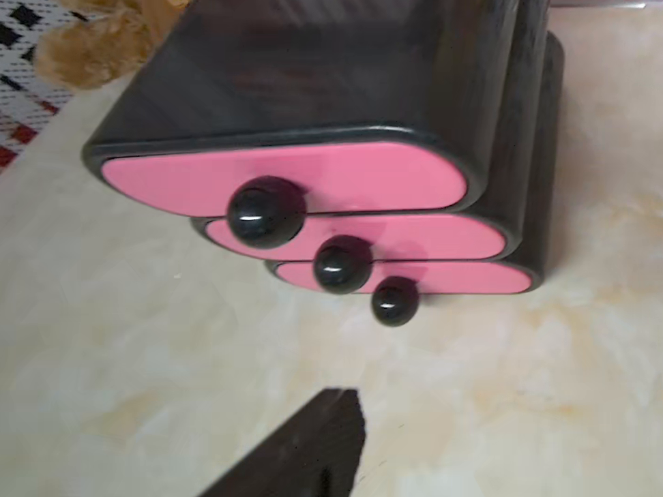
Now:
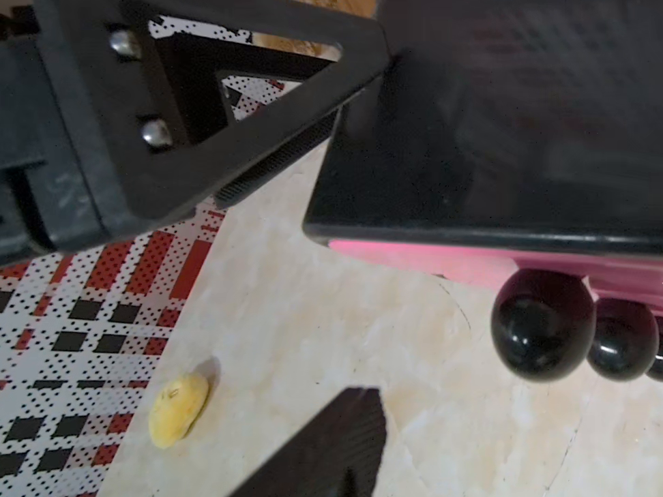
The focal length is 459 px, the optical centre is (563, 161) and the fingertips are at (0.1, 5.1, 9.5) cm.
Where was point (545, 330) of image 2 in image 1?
[265, 212]
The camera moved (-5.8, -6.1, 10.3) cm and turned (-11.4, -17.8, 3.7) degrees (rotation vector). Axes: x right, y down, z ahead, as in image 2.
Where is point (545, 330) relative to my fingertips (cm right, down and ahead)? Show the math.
In image 1: (265, 212)
Lens distortion: small
Corrected for the turn = (265, 212) rotated by (11.4, 17.8, -3.7) degrees = (440, 131)
Disparity in y = 131 - 330 = -199 px
Pixels from centre = 131 - 161 = -30 px
Depth = (focal length × move down - pixels from centre × move ahead) / disparity = (459 × (-6.1) - (-30) × 10.3) / (-199) = (-2799.9 - (-309)) / (-199) = -2490.9 / (-199) = 12.5 cm
Right of the camera ≈ -0.5 cm
Down from the camera ≈ 4.3 cm
From the fingertips = (right, down, depth) - fingertips = (-0.5, 4.3, 12.5) - (0.1, 5.1, 9.5) = (-0.6, -0.8, 3.0) cm
If I closed now, would that point be between the fingertips? no
